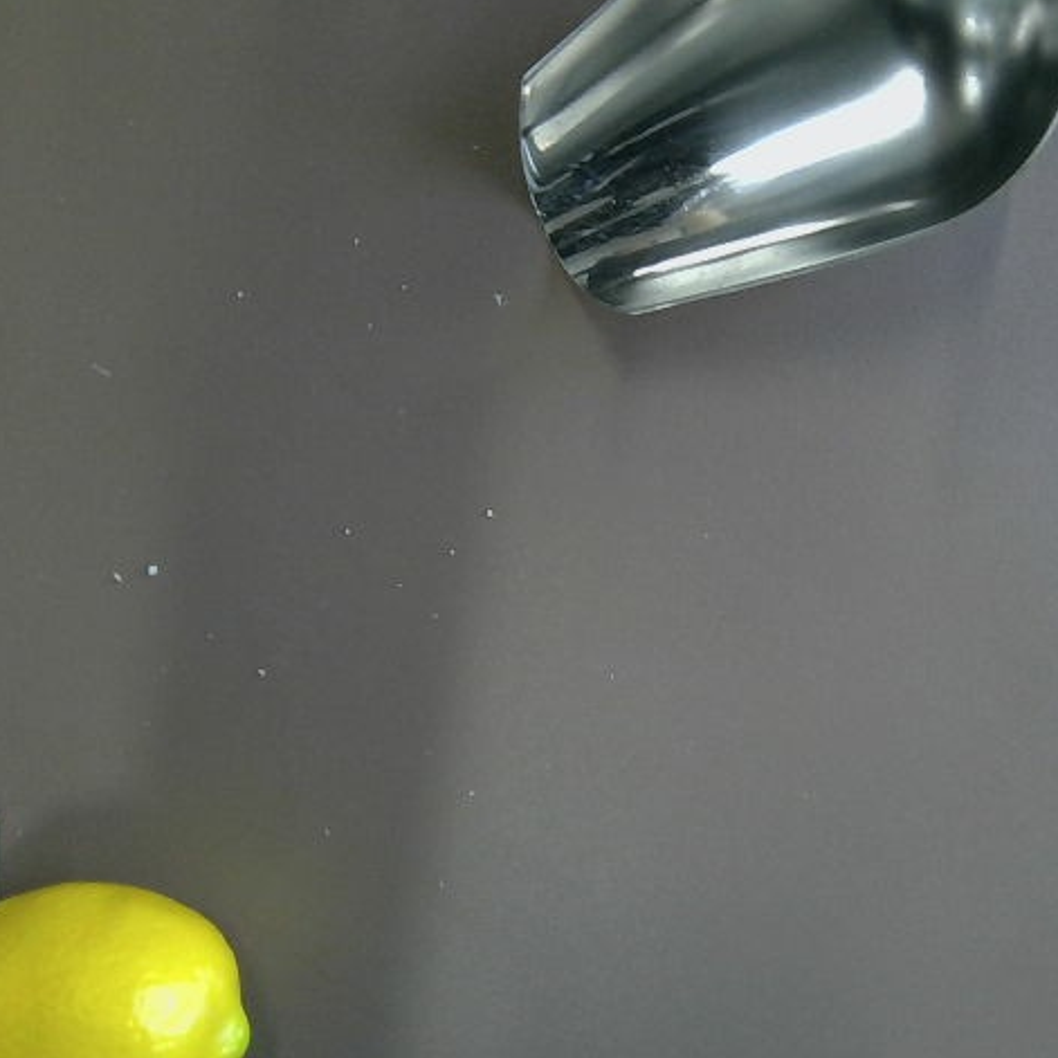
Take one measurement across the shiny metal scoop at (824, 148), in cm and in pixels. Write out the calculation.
Physical size ≈ 13.5 cm
Edges: (520, 148), (1034, 148)
Size in the image = 1034 - 520 = 514 px
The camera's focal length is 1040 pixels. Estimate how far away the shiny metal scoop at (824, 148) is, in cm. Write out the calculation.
Depth = focal length · physical size / size in the image = 1040 · 13.5 / 514 = 27.3 cm
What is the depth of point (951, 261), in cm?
30.4
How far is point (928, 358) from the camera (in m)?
0.307
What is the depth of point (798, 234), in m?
0.283
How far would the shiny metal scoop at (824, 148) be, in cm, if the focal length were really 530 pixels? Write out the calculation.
Depth = focal length · physical size / size in the image = 530 · 13.5 / 514 = 13.9 cm
